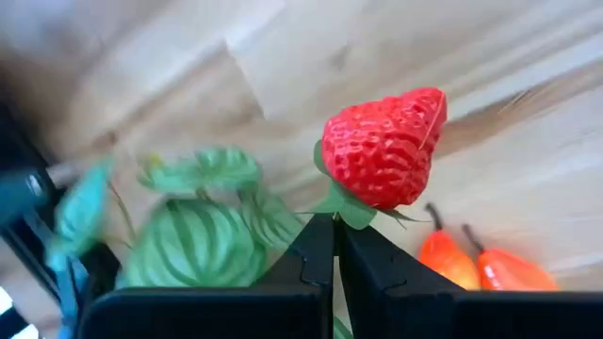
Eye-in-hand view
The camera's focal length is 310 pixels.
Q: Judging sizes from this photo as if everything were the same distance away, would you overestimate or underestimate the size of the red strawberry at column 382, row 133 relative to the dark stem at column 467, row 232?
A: overestimate
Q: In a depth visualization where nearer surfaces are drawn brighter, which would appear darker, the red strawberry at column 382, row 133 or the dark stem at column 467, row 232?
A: the dark stem
